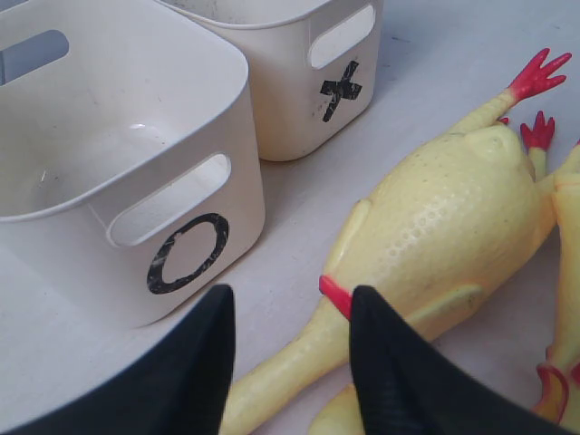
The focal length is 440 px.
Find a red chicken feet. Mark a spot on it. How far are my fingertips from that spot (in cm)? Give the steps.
Where the fingertips would meet: at (295, 316), depth ~ 12.0 cm
Red chicken feet: at (532, 82), depth ~ 29.8 cm
Ahead = object depth - fingertip depth = 29.8 - 12.0 = 17.8 cm
Right of the fingertips ~ 16.0 cm
Down from the fingertips ~ -10.8 cm
Total distance = sqrt(ahead**2 + right**2 + down**2) = sqrt(17.8**2 + 16.0**2 + (-10.8)**2) = 26.3 cm
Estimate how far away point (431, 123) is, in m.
0.43
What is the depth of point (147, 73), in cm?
41.9
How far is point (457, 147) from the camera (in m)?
0.23
